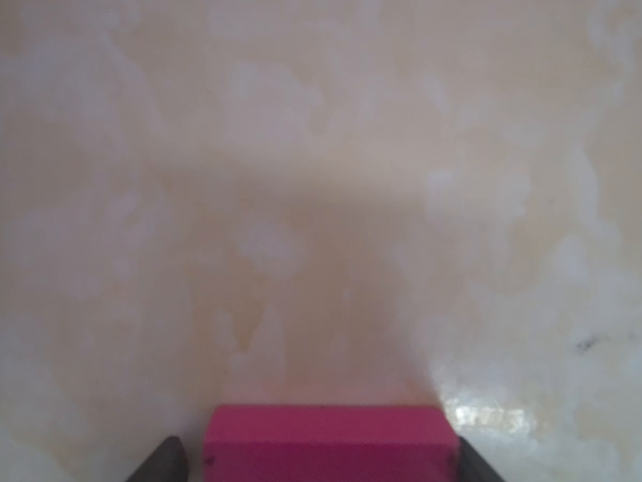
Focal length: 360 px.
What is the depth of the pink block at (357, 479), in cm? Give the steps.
Real span ≈ 5.9 cm
Opposite edges: (203, 478), (455, 481)
Span in the image = √((455 − 203)² + (481 − 478)²) = 252 px
Depth = focal length × real span ÷ span in the image = 360 × 5.9 ÷ 252 = 8.4 cm
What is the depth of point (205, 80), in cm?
8.6
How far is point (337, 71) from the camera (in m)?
0.086
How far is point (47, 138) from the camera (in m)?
0.087
